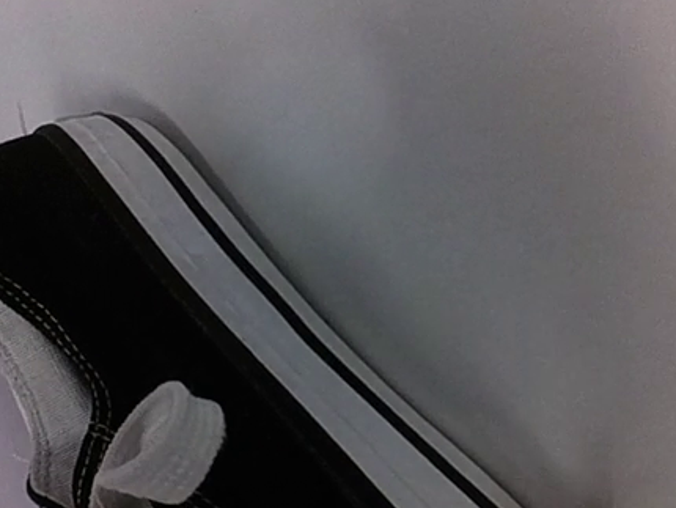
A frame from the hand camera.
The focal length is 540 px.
depth from camera for the spot at (305, 222)
Report lengths in cm.

11.7 cm

Please report the distance between the lens and the spot at (213, 354). Report lengths in cm.

10.3 cm

which is nearer, the spot at (590, 491) or the spot at (65, 364)

The spot at (590, 491)

Find the distance between the spot at (371, 346) and the camera. Report lengths in cm.

11.3 cm

Which one is farther, camera-wise: the spot at (49, 93) or the spot at (505, 40)?

The spot at (49, 93)

